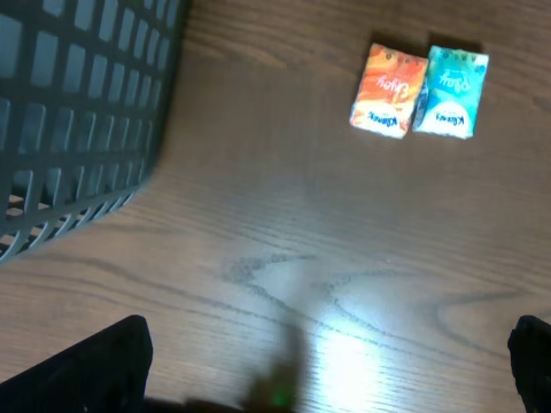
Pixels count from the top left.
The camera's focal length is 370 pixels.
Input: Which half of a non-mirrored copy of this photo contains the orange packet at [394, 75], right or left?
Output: Right
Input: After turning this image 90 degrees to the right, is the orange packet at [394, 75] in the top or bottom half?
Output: Bottom
